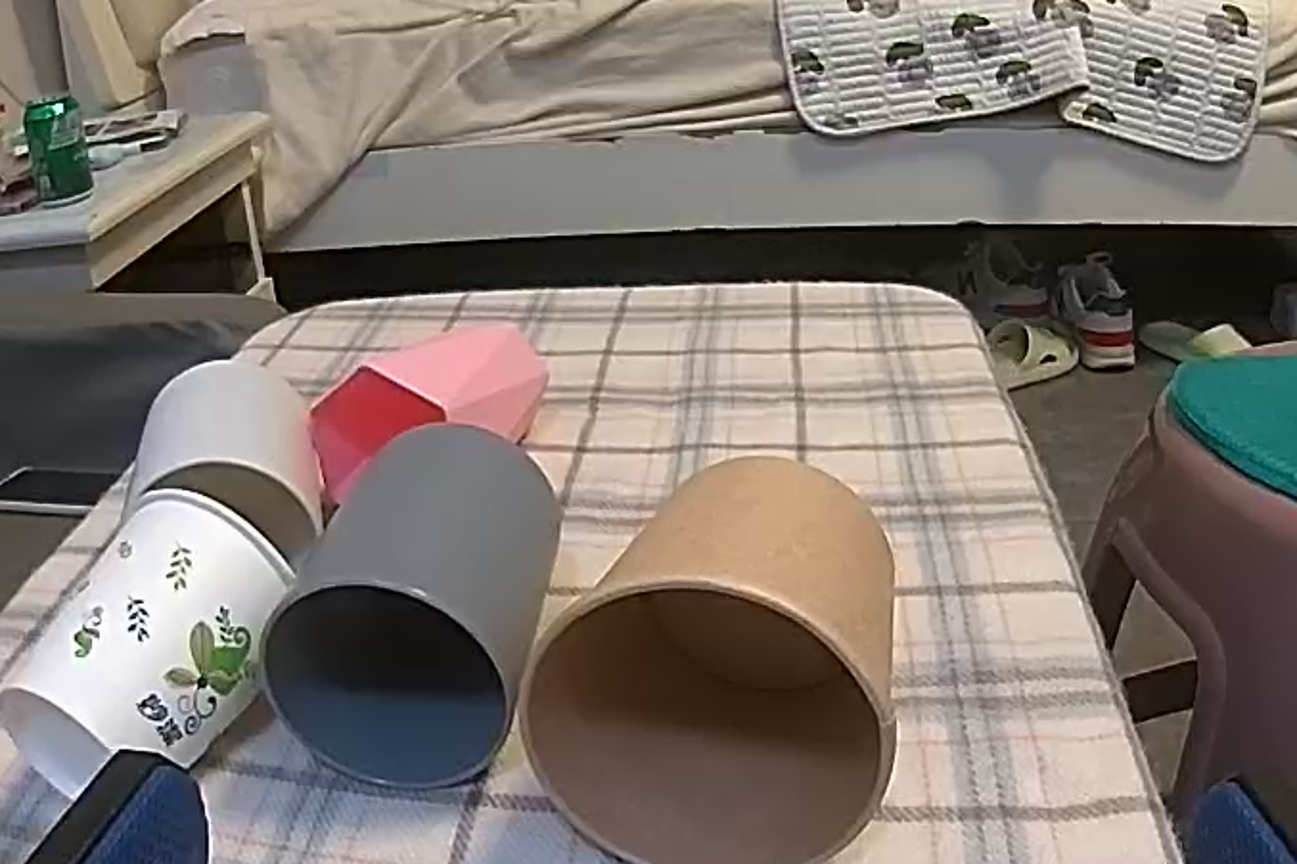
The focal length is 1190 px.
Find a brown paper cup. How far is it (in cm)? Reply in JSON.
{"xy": [707, 707], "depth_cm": 32.7}
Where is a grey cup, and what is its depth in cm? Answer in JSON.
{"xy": [399, 646], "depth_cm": 35.0}
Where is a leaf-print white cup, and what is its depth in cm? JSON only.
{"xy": [144, 663], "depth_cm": 28.6}
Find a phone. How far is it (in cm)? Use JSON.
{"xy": [37, 491], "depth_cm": 87.1}
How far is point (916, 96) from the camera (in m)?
1.461
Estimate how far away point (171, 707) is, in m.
0.288
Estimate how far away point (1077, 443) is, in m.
1.489
